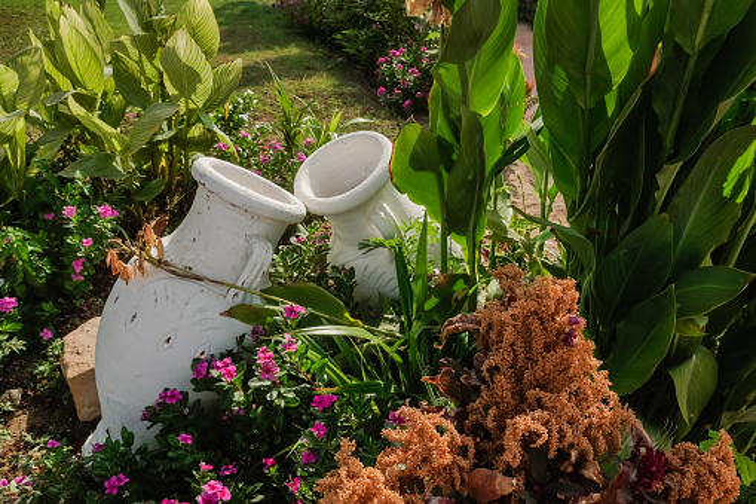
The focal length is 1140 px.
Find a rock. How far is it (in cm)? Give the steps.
Location: (82, 369)
Opposite edges: (79, 326), (85, 421)
Apparent size = √((85 − 79)² + (421 − 326)²) = 95 px
True size ≈ 20.8 cm
Distance = focal length × true size / apparent size = 1140 × 20.8 / 95 = 249.6 cm
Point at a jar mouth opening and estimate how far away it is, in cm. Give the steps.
Location: (247, 189)
Opposite edges: (193, 165), (303, 216)
Apparent size = √((303 − 193)² + (216 − 165)²) = 121 px
True size ≈ 23.9 cm
Distance = focal length × true size / apparent size = 1140 × 23.9 / 121 = 225.2 cm
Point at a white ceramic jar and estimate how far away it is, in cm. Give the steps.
Location: (180, 304)
Opposite edges: (85, 449), (263, 179)
Apparent size = √((263 − 85)² + (449 − 179)²) = 323 px
True size ≈ 64.4 cm
Distance = focal length × true size / apparent size = 1140 × 64.4 / 323 = 227.3 cm
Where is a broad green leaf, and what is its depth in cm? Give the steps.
Location: (633, 269)
Opposite edges: (600, 318), (669, 220)
Apparent size = √((669 − 600)² + (318 − 220)²) = 120 px
True size ≈ 21.0 cm
Distance = focal length × true size / apparent size = 1140 × 21.0 / 120 = 199.5 cm
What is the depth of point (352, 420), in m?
2.134
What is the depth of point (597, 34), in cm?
190.5
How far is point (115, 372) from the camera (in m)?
2.275
